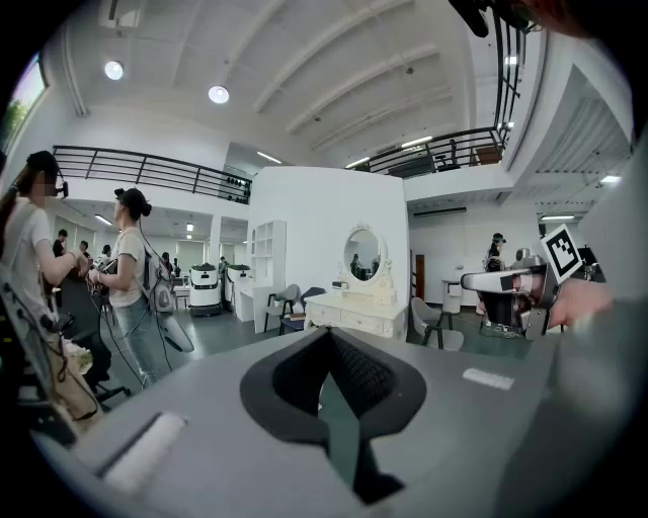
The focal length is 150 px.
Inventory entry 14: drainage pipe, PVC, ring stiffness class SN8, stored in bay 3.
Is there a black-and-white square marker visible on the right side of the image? Yes, one is visible.
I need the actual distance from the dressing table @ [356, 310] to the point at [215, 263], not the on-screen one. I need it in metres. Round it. The vector from the dressing table @ [356, 310] to the point at [215, 263] has a length of 3.6 m.
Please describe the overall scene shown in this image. The image presents a wide, fisheye view of a spacious indoor area with white walls, a high ceiling and an upper level bordered by dark railings. Several people are present, including two standing at the left with cables and equipment, while furniture is arranged around the room. A grey surface and a dark gripper-like component occupy the foreground.
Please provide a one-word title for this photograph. Workspace
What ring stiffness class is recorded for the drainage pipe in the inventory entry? The recorded ring stiffness class is SN8.
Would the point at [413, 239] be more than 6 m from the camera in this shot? No.
